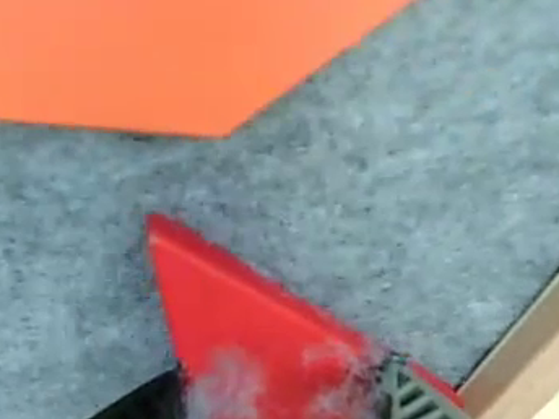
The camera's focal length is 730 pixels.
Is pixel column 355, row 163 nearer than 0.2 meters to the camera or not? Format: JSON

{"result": true}

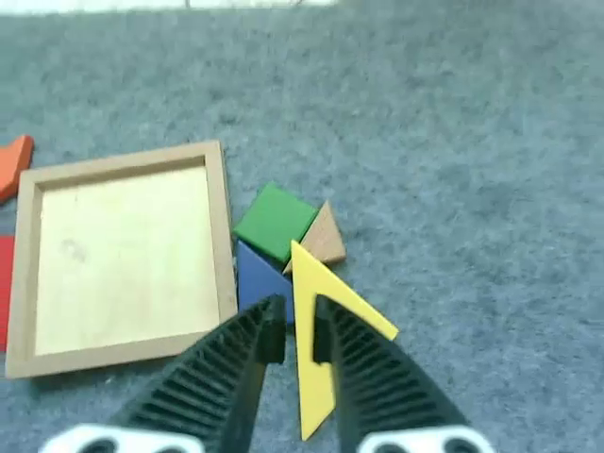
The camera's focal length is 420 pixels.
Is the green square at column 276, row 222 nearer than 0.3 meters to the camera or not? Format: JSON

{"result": true}

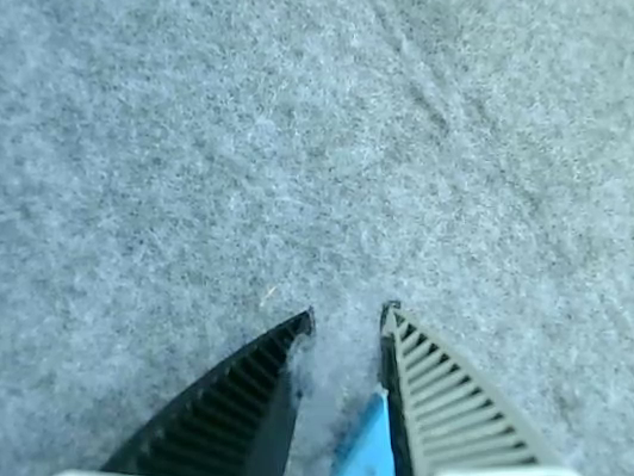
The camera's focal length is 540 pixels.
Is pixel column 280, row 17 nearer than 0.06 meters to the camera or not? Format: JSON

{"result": false}

